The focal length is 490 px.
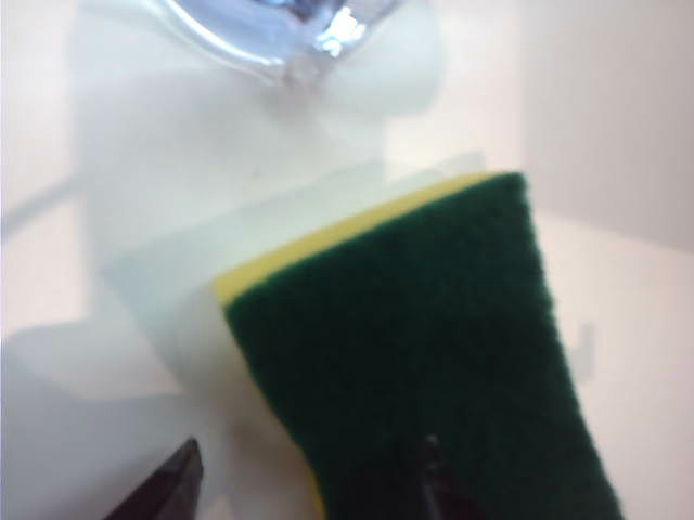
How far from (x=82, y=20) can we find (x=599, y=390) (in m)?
0.17

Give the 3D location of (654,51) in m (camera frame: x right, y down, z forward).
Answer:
(0.092, -0.065, 0.152)

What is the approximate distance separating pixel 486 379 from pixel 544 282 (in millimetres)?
36

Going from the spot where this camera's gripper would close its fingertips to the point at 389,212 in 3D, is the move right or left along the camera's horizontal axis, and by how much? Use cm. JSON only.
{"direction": "right", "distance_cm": 1.8}

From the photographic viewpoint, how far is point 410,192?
13.0 cm

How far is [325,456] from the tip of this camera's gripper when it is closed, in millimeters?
26

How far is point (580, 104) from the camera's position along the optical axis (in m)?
0.14

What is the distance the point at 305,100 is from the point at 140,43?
0.122 ft

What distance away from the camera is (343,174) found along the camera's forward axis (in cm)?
12.4

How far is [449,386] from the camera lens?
126 mm

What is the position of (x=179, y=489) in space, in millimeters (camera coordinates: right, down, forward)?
(-30, 39, 85)

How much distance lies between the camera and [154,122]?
0.357 feet

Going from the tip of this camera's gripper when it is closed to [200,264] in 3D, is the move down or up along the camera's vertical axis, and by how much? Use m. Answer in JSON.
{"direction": "up", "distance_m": 0.037}

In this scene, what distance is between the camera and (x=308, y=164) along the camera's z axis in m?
0.12

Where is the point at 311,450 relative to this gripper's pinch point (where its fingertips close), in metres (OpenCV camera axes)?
(-0.001, 0.007, 0.023)

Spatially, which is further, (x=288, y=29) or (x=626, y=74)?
(x=626, y=74)

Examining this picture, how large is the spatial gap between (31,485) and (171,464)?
4.7 centimetres

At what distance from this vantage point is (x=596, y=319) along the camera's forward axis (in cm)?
15.5

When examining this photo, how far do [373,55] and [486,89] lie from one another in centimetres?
3.3

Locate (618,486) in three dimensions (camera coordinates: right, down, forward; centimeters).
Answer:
(8.7, 7.5, 16.5)

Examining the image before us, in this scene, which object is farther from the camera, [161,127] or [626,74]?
[626,74]

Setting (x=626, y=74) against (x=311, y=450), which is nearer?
(x=311, y=450)

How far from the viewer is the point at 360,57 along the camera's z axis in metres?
0.12

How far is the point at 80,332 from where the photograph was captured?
108 mm
